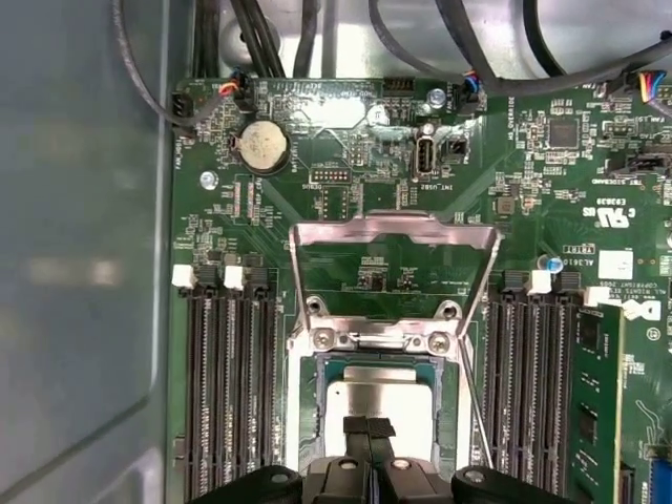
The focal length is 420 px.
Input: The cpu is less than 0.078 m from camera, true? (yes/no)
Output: No
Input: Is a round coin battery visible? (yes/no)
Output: Yes
